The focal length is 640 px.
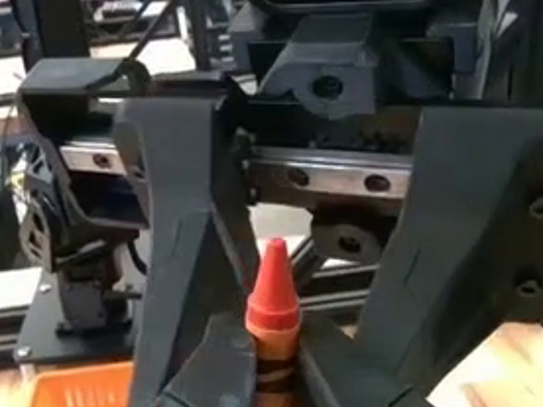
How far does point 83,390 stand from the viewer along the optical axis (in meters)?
0.41

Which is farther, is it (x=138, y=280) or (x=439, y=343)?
(x=138, y=280)

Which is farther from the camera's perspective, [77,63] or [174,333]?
[77,63]

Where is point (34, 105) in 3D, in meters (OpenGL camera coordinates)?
(-0.069, 0.028, -0.180)

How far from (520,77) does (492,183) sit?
0.40 metres

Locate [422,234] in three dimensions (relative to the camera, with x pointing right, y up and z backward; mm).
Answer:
(28, -6, -126)

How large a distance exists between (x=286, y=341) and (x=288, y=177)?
0.08 metres

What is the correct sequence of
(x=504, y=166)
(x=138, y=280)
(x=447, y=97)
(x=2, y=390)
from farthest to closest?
1. (x=138, y=280)
2. (x=2, y=390)
3. (x=447, y=97)
4. (x=504, y=166)

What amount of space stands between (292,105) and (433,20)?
38mm

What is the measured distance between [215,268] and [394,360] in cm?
4.7

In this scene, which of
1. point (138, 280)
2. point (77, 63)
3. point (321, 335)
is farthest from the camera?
point (138, 280)

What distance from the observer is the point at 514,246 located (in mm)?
137

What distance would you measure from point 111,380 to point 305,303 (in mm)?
198

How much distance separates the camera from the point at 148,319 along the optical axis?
128 millimetres

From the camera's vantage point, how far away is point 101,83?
16.8 centimetres

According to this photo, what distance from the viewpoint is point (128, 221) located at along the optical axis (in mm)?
208

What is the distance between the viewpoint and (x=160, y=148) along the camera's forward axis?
149 mm

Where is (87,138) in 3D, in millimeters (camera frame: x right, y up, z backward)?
(-55, 19, -187)

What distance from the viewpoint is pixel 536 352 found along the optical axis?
49.9cm

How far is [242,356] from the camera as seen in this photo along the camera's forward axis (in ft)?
0.28

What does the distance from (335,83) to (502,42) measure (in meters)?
0.37

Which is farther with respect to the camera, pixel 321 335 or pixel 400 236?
pixel 400 236

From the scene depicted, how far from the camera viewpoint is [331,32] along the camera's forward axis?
159 mm
